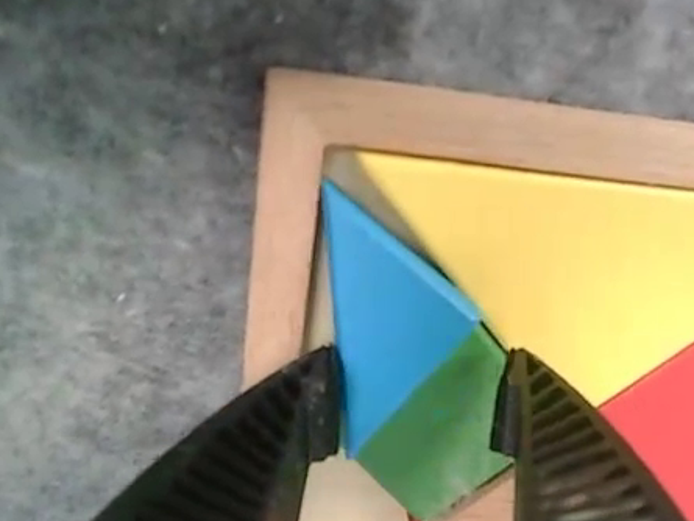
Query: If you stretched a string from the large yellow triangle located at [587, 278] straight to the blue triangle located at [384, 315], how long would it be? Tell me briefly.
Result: Approximately 1.6 inches.
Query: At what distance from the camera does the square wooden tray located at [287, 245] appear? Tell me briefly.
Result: 5.0 inches or so.
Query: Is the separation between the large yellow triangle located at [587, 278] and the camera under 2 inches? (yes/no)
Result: no
